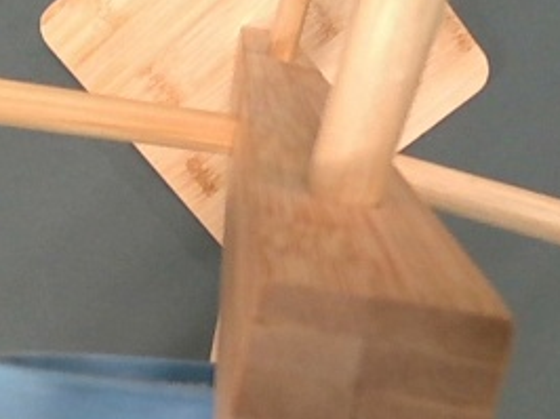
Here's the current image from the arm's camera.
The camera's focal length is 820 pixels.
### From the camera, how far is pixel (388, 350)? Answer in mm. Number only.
78

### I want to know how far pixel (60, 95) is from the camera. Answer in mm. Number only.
173

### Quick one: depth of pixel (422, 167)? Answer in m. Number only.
0.174

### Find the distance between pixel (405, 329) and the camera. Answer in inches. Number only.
3.1

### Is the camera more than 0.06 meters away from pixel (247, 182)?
Yes.

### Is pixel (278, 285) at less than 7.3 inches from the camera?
Yes.

